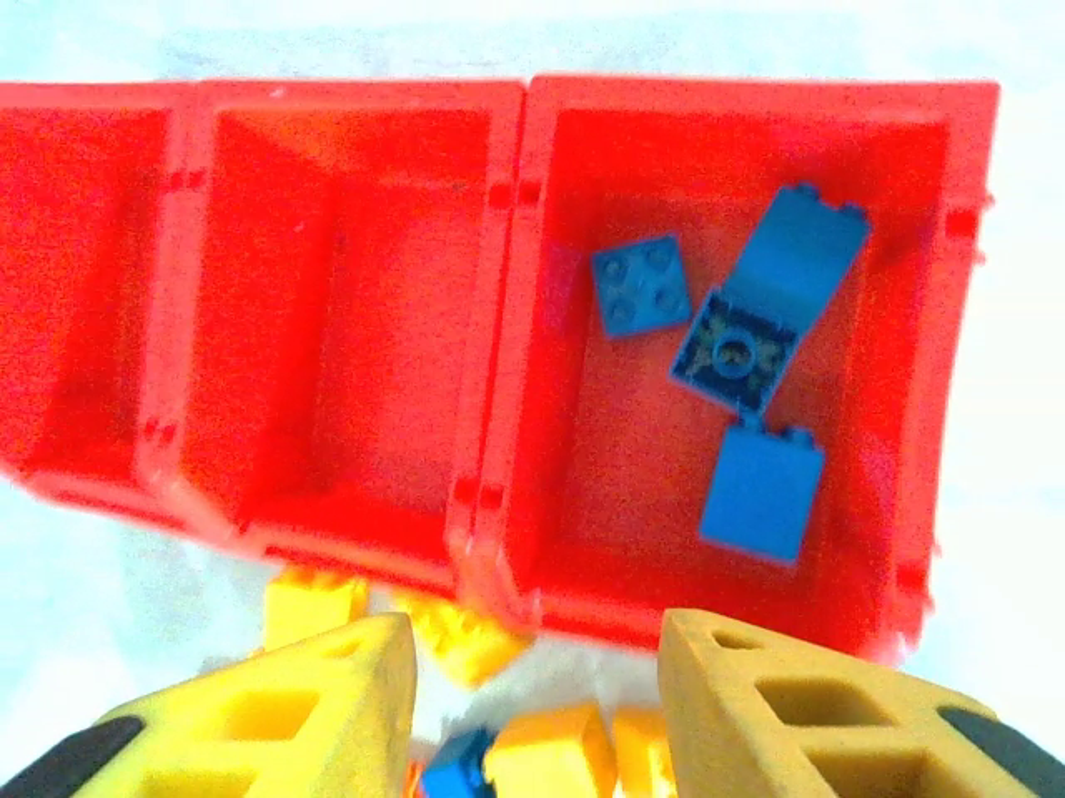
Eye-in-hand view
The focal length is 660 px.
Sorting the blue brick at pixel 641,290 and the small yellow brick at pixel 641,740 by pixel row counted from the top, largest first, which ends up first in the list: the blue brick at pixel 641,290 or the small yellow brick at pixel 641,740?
the small yellow brick
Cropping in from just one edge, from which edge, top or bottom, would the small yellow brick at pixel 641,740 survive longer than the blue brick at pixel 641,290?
top
